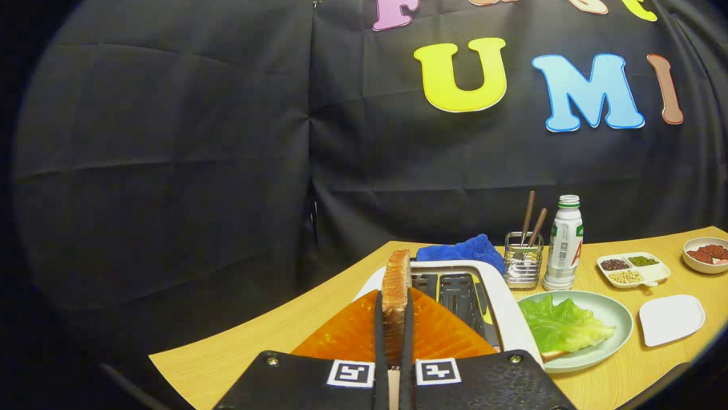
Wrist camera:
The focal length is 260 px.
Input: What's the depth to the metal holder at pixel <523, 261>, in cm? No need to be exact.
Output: around 43 cm
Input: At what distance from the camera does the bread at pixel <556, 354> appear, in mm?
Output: around 195 mm
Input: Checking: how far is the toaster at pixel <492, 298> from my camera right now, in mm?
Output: around 163 mm
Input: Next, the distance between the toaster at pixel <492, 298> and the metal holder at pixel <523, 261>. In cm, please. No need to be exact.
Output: around 34 cm
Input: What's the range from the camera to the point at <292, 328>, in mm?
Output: around 365 mm
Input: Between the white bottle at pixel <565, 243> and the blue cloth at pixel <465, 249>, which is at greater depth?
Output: the blue cloth
